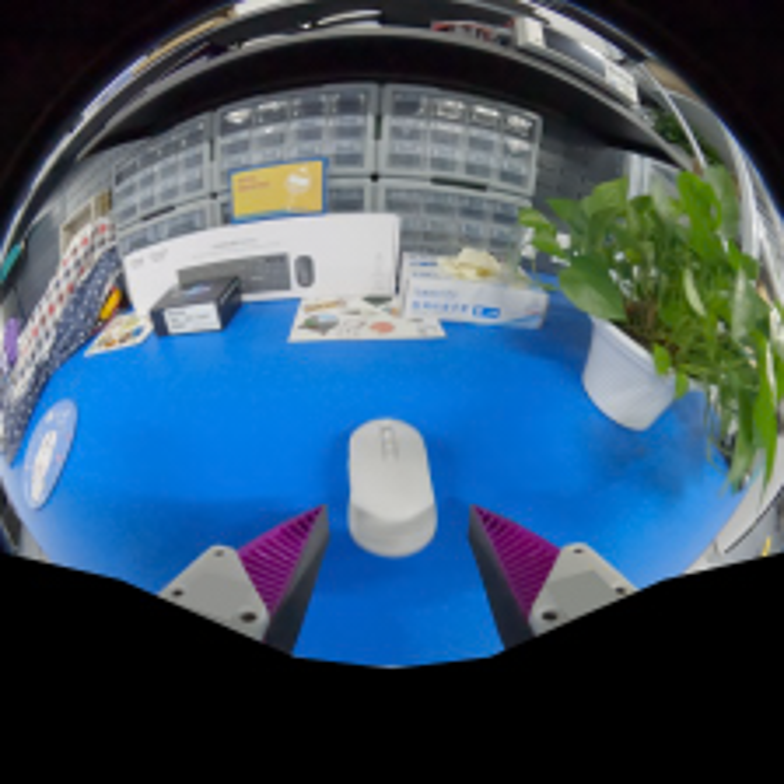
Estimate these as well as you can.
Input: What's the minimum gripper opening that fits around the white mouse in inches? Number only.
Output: 2.2
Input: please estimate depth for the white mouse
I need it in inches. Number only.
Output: 7.6
